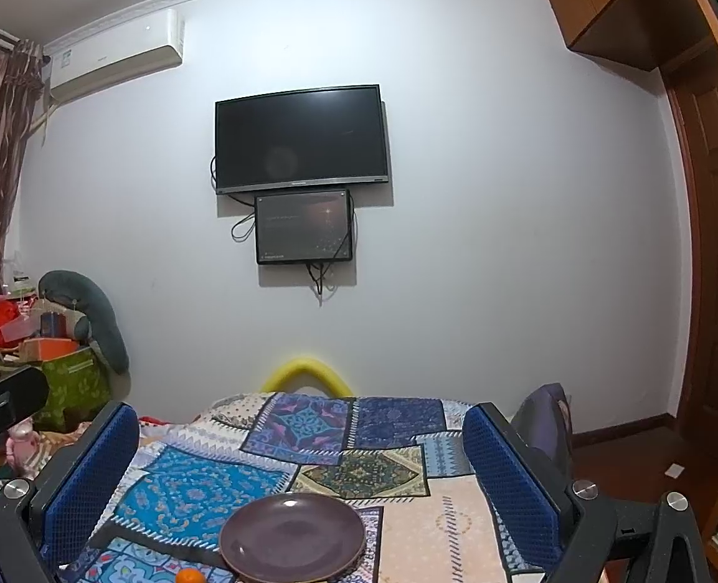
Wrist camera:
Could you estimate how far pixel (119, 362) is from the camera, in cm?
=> 154.1
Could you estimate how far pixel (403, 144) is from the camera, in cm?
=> 156.1
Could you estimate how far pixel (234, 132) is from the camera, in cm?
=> 149.7
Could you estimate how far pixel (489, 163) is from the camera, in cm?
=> 156.3
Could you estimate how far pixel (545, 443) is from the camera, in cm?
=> 136.9
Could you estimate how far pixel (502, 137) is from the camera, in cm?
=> 155.4
